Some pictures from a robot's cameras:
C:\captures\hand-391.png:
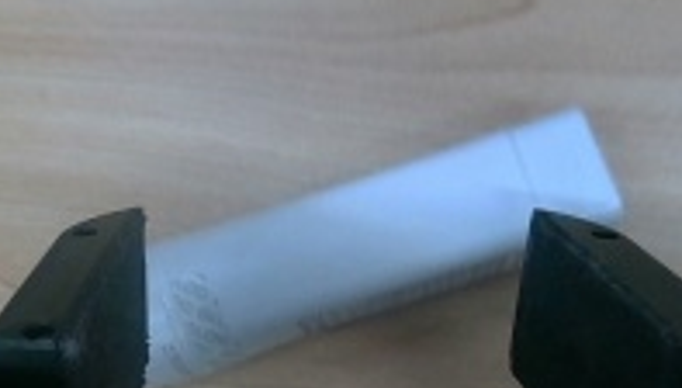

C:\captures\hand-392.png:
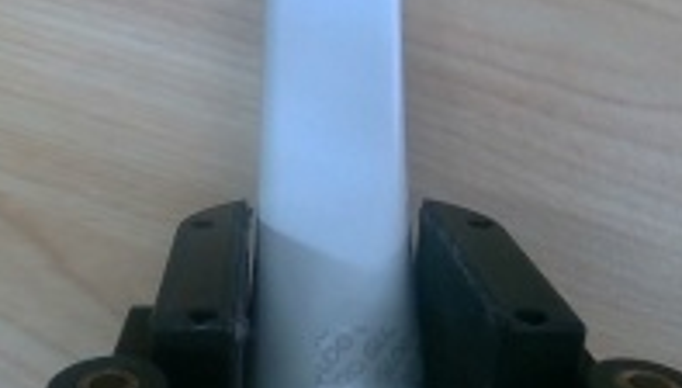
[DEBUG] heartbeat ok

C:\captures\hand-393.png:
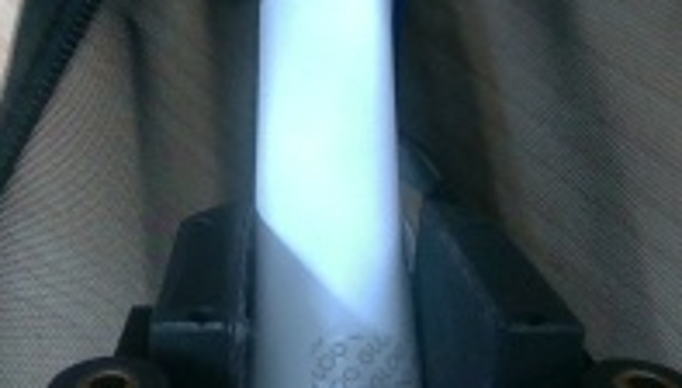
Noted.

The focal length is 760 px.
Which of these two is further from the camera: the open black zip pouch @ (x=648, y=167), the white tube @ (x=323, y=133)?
the open black zip pouch
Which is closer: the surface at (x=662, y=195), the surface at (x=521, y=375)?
the surface at (x=521, y=375)
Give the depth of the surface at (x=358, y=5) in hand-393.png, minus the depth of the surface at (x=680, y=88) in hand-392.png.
-2.1cm
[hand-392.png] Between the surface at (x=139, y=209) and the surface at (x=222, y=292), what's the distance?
about 4.9cm
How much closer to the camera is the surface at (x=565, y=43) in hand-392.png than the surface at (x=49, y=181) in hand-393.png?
2.6cm
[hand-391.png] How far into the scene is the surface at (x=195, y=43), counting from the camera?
about 15.6cm
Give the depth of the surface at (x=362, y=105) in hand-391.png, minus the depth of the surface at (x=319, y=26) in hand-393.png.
4.4cm
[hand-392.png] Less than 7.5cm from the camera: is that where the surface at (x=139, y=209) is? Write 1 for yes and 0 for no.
0
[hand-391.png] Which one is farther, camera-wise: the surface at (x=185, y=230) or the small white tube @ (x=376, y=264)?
the surface at (x=185, y=230)
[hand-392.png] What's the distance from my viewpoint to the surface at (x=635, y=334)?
about 11.9cm
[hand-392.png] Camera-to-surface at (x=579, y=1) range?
about 12.9cm
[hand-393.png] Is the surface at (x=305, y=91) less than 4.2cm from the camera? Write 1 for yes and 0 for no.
0
